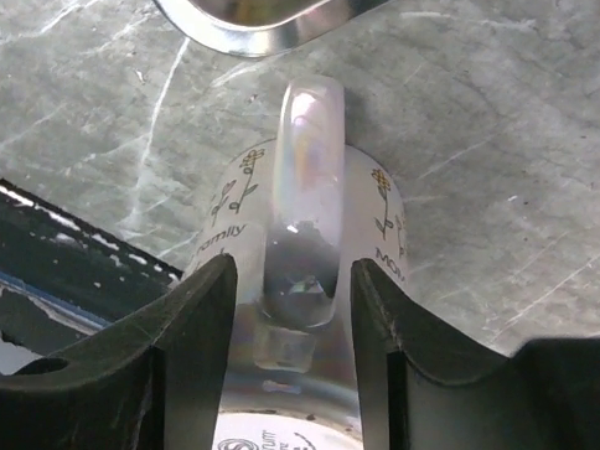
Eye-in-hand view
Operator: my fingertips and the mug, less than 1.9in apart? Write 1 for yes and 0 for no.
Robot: 1
